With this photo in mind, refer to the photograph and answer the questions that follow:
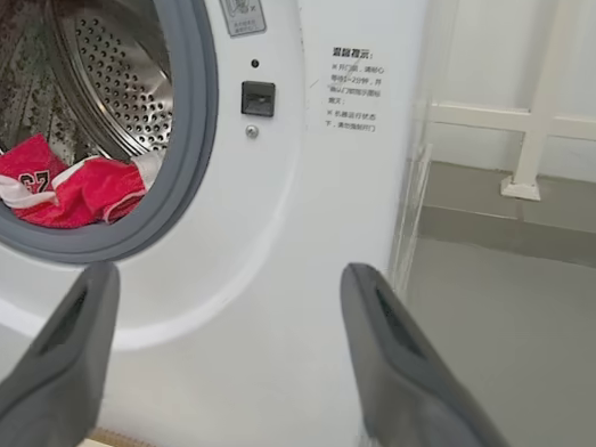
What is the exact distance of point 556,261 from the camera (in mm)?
1053

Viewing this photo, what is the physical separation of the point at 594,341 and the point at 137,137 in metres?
0.712

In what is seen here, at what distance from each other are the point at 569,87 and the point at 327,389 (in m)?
0.869

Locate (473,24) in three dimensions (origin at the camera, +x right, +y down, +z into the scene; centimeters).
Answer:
(30.4, -35.4, 102.4)

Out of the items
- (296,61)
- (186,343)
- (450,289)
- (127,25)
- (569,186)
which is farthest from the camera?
(569,186)

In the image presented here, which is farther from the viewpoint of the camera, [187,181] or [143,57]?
[143,57]

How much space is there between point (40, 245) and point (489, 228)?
0.808 m

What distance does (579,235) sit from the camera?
103.1cm

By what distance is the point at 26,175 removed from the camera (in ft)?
1.643

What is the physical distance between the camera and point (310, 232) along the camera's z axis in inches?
14.23

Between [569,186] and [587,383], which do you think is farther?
[569,186]

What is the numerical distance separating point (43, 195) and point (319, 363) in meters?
0.295

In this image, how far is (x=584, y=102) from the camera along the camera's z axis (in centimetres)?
106.6

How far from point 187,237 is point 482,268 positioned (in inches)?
28.31

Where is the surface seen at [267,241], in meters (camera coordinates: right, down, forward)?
(-0.023, 0.012, 0.382)

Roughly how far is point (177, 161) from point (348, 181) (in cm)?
12.1

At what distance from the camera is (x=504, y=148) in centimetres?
112.6

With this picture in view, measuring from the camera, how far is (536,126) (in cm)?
103.5

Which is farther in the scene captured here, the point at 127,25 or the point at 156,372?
the point at 127,25

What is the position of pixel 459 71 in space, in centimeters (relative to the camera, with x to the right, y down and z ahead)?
(28.8, -28.0, 106.1)

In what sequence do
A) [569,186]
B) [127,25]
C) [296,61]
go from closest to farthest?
1. [296,61]
2. [127,25]
3. [569,186]

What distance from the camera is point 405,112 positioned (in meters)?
0.313

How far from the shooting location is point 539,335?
2.858 ft
